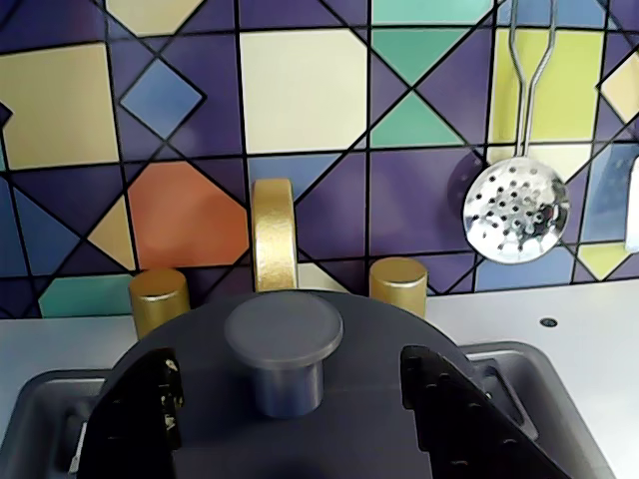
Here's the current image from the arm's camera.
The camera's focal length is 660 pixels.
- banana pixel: can't see any banana
